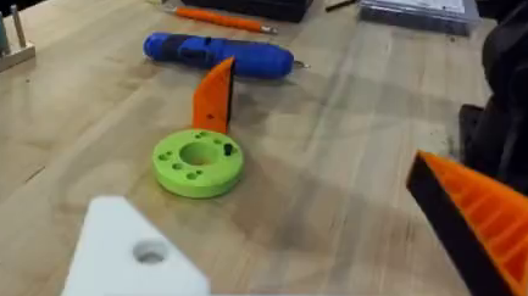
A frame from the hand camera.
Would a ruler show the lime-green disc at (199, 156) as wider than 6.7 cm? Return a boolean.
true
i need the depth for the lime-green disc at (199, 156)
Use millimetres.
approximately 449 mm
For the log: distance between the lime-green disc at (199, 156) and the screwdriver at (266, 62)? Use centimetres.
approximately 19.2 cm
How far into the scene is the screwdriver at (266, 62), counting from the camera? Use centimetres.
approximately 57.5 cm
